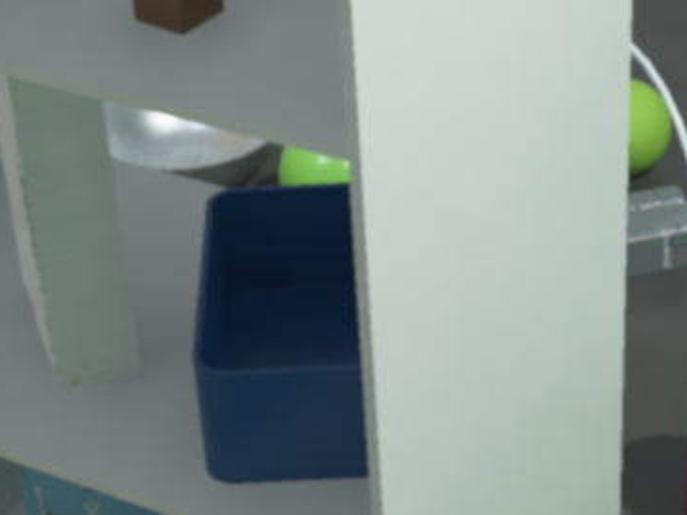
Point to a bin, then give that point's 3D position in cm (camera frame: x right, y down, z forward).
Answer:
[280, 318], at (-2.9, 2.9, 100.1)

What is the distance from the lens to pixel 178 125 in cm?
155.1

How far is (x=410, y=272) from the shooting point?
0.798m

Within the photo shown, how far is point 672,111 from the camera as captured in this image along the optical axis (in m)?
0.981

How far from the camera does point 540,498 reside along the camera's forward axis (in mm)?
977
